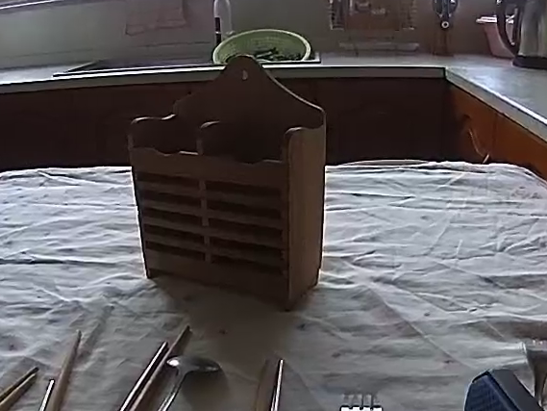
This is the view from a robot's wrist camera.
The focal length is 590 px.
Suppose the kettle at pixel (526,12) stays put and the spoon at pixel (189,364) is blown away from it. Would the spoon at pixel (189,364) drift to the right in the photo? no
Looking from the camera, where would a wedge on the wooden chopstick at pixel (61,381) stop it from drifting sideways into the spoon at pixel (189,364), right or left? right
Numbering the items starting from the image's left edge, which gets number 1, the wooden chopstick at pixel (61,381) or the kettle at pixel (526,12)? the wooden chopstick
